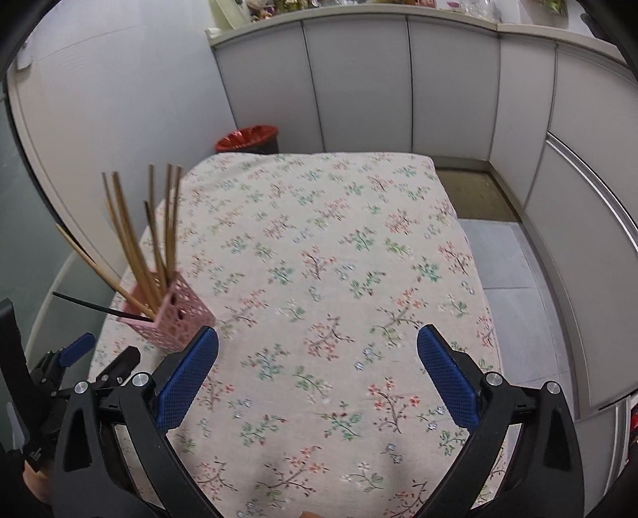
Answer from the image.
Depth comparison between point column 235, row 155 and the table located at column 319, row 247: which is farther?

Point column 235, row 155.

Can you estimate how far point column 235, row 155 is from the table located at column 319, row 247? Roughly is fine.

393 mm.

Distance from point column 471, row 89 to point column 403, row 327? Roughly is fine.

1016 mm.

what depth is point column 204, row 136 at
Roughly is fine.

782 mm.

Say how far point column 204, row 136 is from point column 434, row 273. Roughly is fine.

905 mm.

